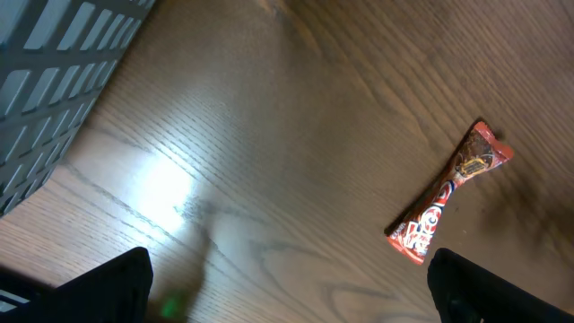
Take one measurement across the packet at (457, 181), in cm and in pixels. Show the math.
True span ≈ 17.0 cm
Edges: (399, 250), (494, 138)
Span in the image = √((494 − 399)² + (250 − 138)²) = 147 px
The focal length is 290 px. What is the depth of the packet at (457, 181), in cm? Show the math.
Distance from the camera = focal length × true span ÷ span in the image = 290 × 17.0 ÷ 147 = 33.5 cm
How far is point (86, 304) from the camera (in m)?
0.067
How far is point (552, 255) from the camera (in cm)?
41.6
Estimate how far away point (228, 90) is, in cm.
29.0
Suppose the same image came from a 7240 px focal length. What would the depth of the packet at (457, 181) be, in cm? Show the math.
Distance from the camera = focal length × true span ÷ span in the image = 7240 × 17.0 ÷ 147 = 837.3 cm
